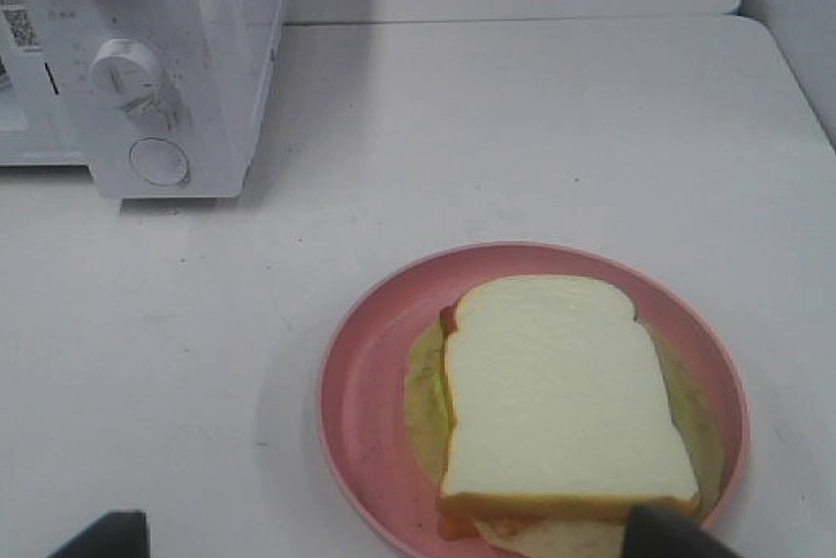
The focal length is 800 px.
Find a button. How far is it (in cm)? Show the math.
Position in the image: (159, 160)
Edge pixels: (131, 161), (188, 161)
Size in the image = 188 - 131 = 57 px
True size ~ 3.5 cm
Distance = focal length * true size / size in the image = 800 * 3.5 / 57 = 49.1 cm
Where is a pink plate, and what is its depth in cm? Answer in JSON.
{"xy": [377, 473], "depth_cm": 40.3}
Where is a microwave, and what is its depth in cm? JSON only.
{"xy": [136, 89], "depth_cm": 44.5}
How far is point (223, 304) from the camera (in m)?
0.49
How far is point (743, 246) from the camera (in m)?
0.51
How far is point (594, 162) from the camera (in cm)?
56.2
